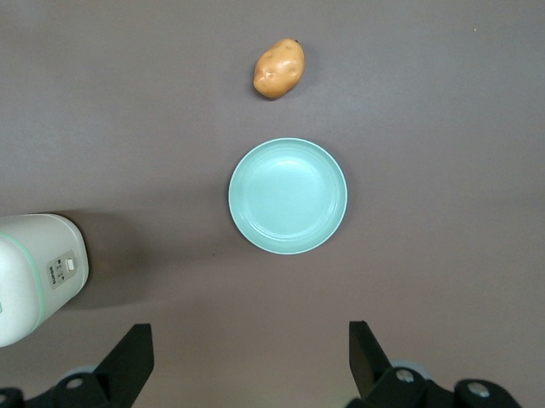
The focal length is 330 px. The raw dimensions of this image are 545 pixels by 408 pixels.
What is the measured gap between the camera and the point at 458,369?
646mm

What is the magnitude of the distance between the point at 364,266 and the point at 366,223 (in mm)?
80

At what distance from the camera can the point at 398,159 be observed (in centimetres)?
57.1

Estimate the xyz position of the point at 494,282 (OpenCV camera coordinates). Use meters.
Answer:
(0.414, 0.147, 0.612)

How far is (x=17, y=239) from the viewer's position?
45.2 centimetres

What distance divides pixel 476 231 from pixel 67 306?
2.523ft

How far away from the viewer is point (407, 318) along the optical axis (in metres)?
0.626

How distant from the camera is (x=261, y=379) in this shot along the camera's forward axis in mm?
651

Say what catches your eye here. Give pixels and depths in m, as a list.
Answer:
- small button panel (64, 271): 0.520 m
- pale green plate (288, 197): 0.574 m

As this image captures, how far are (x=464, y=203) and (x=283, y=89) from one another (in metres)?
0.375

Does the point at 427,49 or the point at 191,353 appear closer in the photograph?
the point at 427,49

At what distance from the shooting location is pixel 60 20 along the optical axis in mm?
534

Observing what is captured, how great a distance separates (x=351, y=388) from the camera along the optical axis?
65.4 centimetres

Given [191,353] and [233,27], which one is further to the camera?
[191,353]

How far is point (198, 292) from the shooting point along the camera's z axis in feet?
2.030

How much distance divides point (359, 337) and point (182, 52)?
21.45 inches

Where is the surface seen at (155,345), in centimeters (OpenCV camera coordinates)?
(-22.5, 27.4, 64.0)
